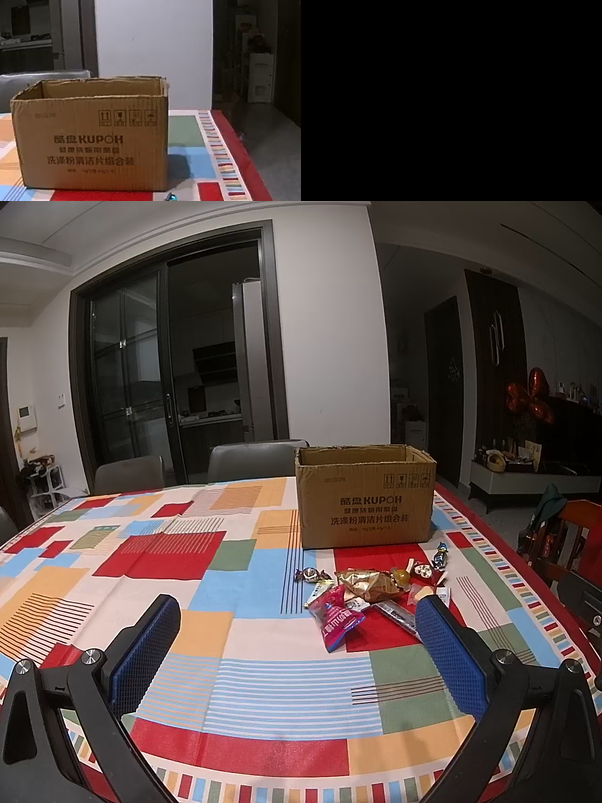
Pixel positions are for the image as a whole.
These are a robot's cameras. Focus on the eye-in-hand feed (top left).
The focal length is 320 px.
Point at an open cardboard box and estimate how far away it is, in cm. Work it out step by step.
Position in the image: (92, 145)
Edges: (14, 134), (168, 134)
Size in pixels = 168 - 14 = 154 px
Real size: about 23.2 cm
Distance = focal length * real size / size in pixels = 320 * 23.2 / 154 = 48.2 cm
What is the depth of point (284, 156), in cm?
222.1
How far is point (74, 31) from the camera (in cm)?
169.2
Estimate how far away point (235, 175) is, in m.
0.526
